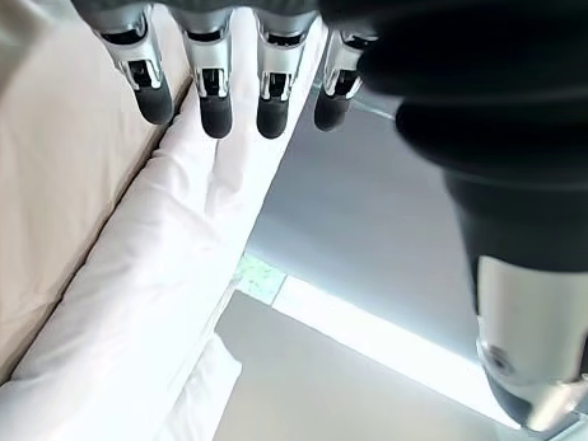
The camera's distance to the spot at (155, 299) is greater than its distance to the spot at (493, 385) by 395 mm.
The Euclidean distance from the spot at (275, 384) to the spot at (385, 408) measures 447 mm.
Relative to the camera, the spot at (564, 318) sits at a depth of 79 mm.
